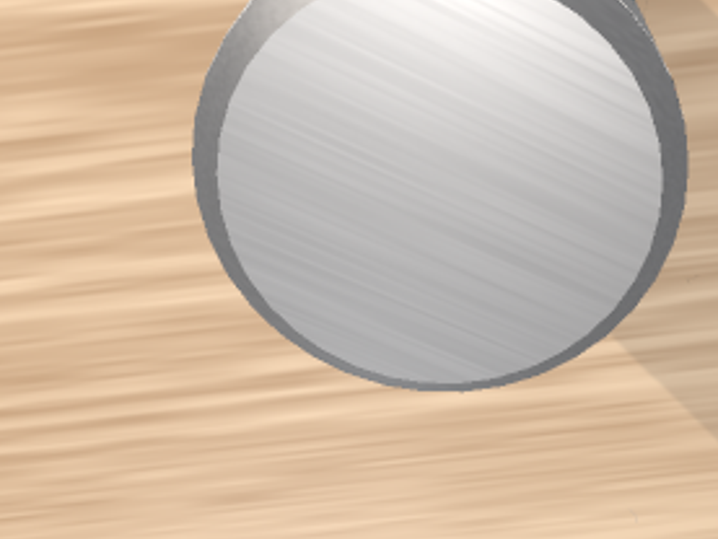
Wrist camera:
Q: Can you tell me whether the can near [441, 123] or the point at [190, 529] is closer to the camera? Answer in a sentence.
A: It's the can near [441, 123].
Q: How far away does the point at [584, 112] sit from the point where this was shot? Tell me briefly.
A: Roughly 5.8 inches.
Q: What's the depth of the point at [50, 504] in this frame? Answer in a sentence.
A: It's 13.3 inches away.
